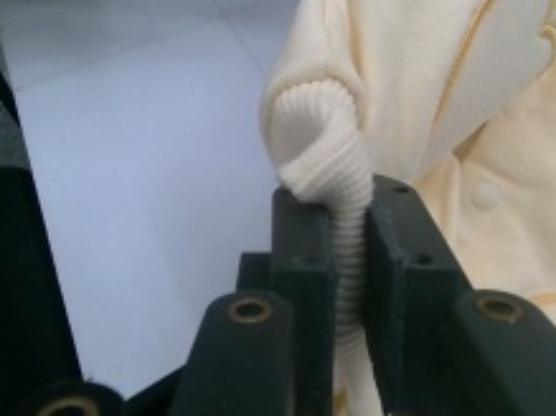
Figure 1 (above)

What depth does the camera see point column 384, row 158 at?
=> 143 millimetres.
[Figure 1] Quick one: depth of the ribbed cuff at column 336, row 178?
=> 97 millimetres.
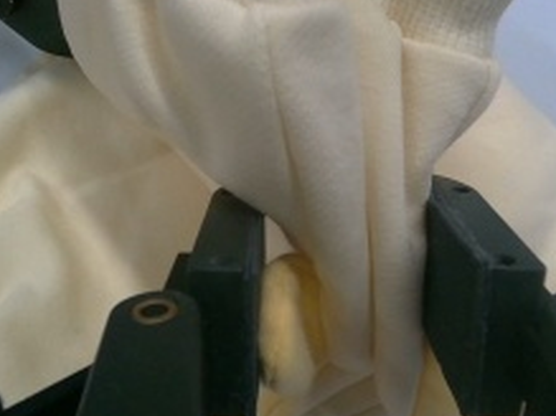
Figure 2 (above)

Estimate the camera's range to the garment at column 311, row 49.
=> 74 millimetres.
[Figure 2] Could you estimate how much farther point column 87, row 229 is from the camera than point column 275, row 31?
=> 66 millimetres.
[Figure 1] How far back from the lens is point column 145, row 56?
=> 266 millimetres.
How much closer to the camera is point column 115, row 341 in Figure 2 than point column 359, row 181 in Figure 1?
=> 33 millimetres.
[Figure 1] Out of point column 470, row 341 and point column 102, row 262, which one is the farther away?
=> Point column 102, row 262.
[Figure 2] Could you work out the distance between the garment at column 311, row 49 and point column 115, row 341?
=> 45 millimetres.
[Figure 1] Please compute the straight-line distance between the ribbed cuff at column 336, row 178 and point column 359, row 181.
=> 4 millimetres.
